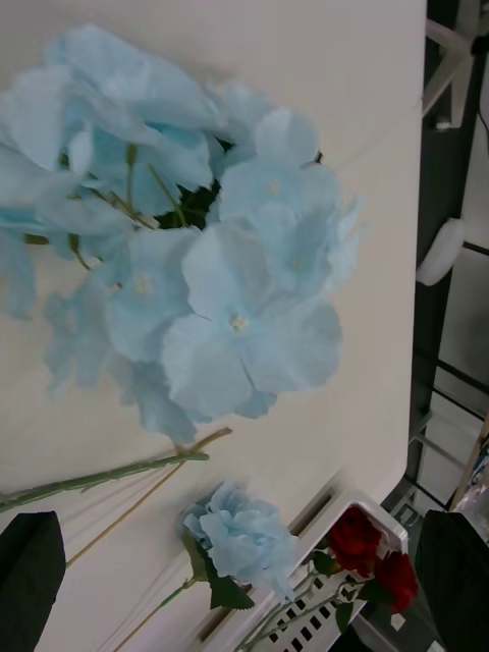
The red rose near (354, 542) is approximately 84 millimetres in width.
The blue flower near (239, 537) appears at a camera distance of 338 millimetres.
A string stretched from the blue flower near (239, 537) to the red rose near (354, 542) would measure 348 millimetres.
